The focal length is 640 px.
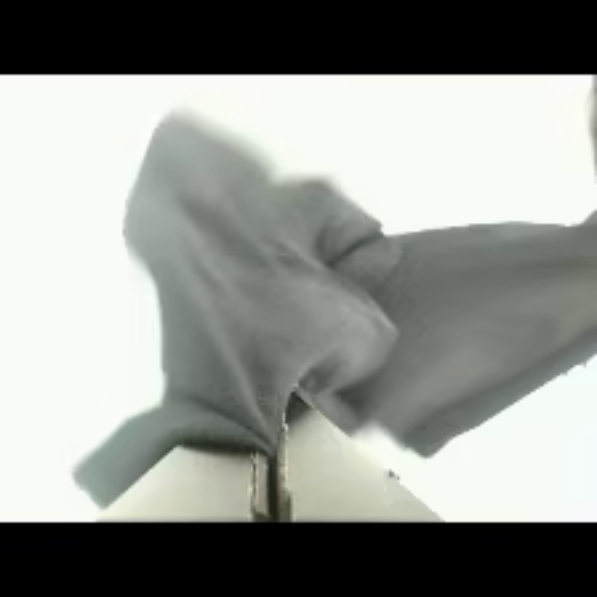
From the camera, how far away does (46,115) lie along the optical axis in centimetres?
34.5

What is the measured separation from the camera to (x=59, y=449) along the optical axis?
1.147 ft
